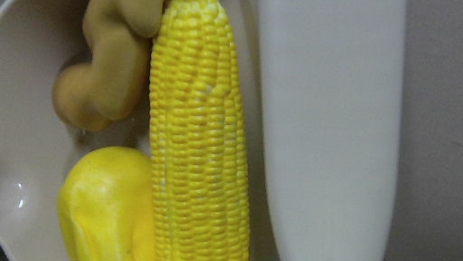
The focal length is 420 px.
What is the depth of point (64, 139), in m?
0.27
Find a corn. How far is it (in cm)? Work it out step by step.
Pixel: (197, 130)
Opposite edges: (150, 129), (243, 124)
Size in pixels = sqrt((243 - 150)**2 + (129 - 124)**2) = 93 px
Actual size ~ 4.8 cm
Depth = focal length * actual size / size in pixels = 420 * 4.8 / 93 = 21.7 cm
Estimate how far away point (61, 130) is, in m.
0.27
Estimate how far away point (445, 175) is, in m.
0.25
